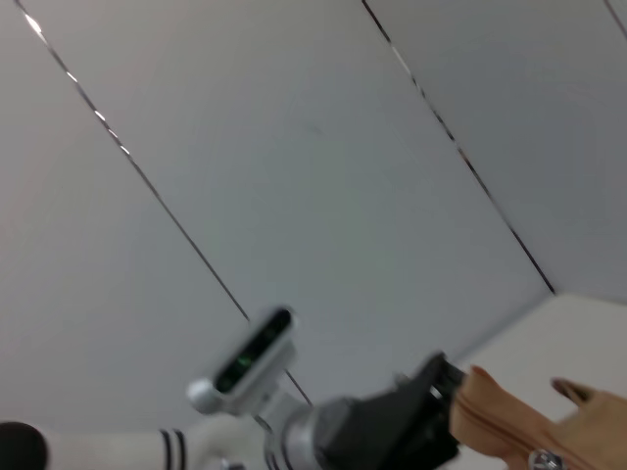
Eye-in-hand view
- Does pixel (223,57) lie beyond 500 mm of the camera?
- Yes.
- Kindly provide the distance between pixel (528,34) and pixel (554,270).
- 354 mm.
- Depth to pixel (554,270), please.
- 914 mm.
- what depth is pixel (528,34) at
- 775 mm.
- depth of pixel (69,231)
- 816 mm.
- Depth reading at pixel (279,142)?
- 869 mm.
